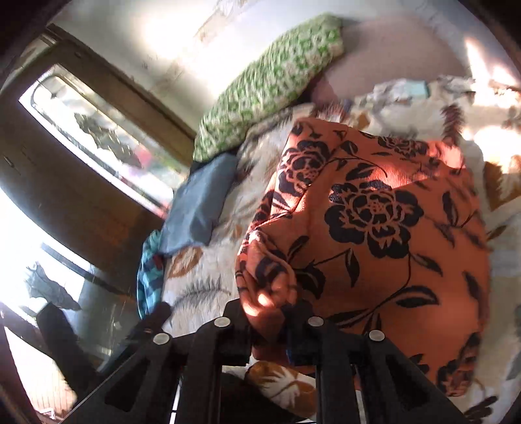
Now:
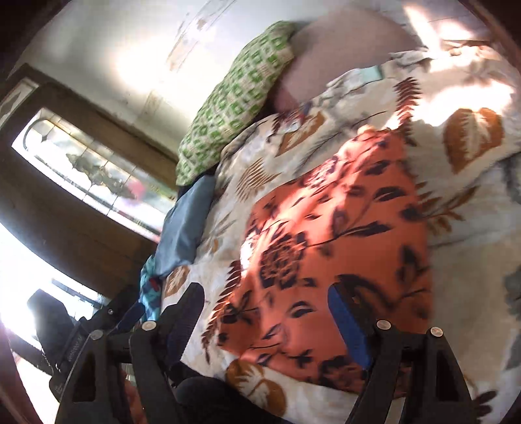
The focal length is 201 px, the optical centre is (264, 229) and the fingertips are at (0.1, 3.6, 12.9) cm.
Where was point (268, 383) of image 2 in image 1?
[300, 384]
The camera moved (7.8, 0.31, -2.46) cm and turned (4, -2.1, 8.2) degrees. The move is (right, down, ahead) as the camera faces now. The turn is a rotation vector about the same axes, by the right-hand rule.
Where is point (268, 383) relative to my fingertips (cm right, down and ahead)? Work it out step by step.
In image 1: (300, 384)
Lens distortion: too large to triangulate
Estimated depth ≈ 20.6 cm
Right of the camera ≈ 0.5 cm
Down from the camera ≈ 19.9 cm
From the fingertips = (right, down, depth) - fingertips = (0.5, 19.9, 20.6) - (0.1, 3.6, 12.9) = (0.4, 16.3, 7.7) cm
Would the fingertips close on that exact spot? no
